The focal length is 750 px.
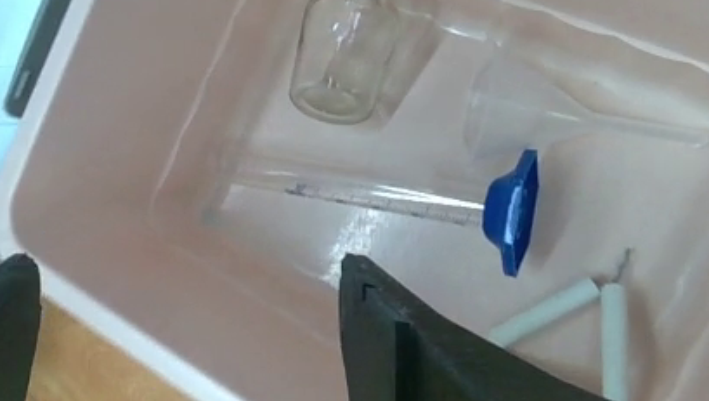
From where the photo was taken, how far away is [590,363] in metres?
0.372

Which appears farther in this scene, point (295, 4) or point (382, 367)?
point (295, 4)

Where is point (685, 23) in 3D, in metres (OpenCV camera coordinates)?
(0.120, -0.066, 0.298)

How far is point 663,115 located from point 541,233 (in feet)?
0.249

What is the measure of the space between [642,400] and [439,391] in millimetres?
303

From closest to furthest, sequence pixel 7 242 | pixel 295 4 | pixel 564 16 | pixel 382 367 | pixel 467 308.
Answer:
pixel 382 367, pixel 7 242, pixel 564 16, pixel 467 308, pixel 295 4

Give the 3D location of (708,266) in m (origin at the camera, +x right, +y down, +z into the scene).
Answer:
(0.152, 0.028, 0.360)

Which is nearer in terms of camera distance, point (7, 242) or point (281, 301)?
point (7, 242)

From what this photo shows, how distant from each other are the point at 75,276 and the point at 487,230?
190 millimetres

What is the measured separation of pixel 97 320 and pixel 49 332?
20.4 cm

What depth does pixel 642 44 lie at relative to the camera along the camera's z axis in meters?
0.337

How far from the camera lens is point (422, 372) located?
0.302ft

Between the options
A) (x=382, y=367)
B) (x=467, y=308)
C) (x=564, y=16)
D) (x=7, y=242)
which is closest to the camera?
(x=382, y=367)

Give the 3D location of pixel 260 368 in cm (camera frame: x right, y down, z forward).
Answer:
(-3.7, 6.6, 29.4)

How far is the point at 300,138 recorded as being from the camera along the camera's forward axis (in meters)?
0.415

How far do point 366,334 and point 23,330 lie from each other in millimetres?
60

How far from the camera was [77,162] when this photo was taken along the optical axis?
0.321 m

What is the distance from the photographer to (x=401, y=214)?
398 mm

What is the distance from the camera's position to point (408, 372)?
0.317ft

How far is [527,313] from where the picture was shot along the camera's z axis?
1.234 ft

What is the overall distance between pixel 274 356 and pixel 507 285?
0.129 metres

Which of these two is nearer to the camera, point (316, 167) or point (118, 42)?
point (118, 42)

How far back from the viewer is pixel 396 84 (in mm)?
402
